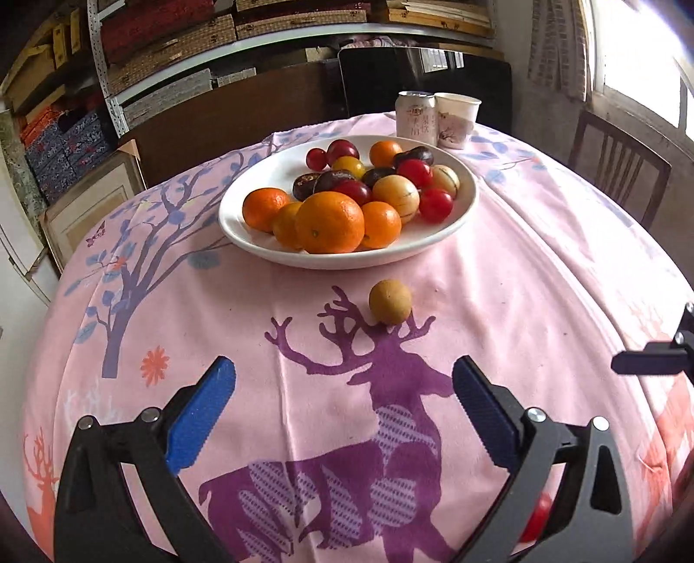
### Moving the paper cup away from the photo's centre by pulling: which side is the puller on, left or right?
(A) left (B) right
(B)

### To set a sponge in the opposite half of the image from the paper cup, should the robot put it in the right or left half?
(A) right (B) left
(B)

